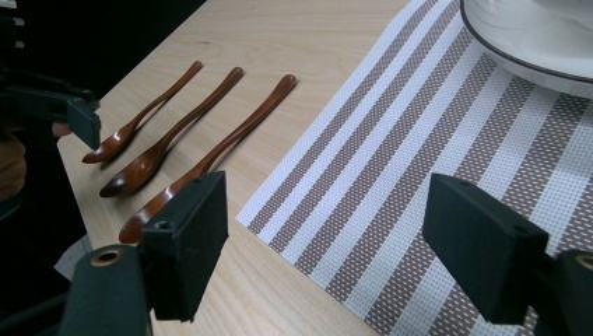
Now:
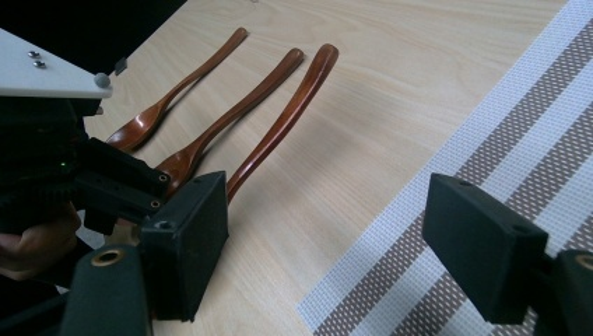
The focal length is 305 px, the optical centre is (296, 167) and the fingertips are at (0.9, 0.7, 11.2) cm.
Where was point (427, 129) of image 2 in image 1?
[320, 98]
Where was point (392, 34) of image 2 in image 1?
[301, 49]
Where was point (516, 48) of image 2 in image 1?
[370, 44]
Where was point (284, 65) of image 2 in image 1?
[228, 79]
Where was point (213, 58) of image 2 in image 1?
[175, 85]
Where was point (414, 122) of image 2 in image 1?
[313, 96]
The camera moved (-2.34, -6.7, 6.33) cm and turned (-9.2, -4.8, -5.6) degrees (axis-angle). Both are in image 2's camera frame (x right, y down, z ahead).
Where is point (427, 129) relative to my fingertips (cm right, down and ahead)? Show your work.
Match in image 1: (320, 98)
Lens distortion: small
With the camera's turn undone = (320, 98) rotated by (9.2, 4.8, 5.6) degrees = (357, 47)
Disparity in y = 47 - 129 = -82 px
Pixels from centre = 47 - 167 = -120 px
Depth = (focal length · move down - pixels from centre · move ahead) / disparity = (305 · (-6.7) - (-120) · 6.33) / (-82) = (-2043.5 - (-759.6)) / (-82) = -1283.9 / (-82) = 15.7 cm
Right of the camera = (x - centre x) · depth / focal length = (427 - 296) · 15.7 / 305 = 6.7 cm
Down from the camera = (y - centre y) · depth / focal length = (129 - 167) · 15.7 / 305 = -2.0 cm
From the fingertips = (right, down, depth) - fingertips = (6.7, -2.0, 15.7) - (0.9, 0.7, 11.2) = (5.8, -2.7, 4.5) cm
Between the fingers? no
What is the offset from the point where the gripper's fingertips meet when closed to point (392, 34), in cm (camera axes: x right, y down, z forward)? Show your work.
Match in image 1: (301, 49)
Lens distortion: small
With the camera's turn undone = (301, 49) rotated by (9.2, 4.8, 5.6) degrees = (343, -10)
Disparity in x = 343 - 392 = -49 px
Pixels from centre = 343 - 296 = 47 px
Depth = (focal length · move right - pixels from centre · move ahead) / disparity = (305 · (-2.34) - 47 · 6.33) / (-49) = (-713.7 - 297.51) / (-49) = -1011.21 / (-49) = 20.6 cm
Right of the camera ≈ 6.6 cm
Down from the camera ≈ -9.1 cm
From the fingertips = (right, down, depth) - fingertips = (6.6, -9.1, 20.6) - (0.9, 0.7, 11.2) = (5.7, -9.8, 9.4) cm
Between the fingers? no
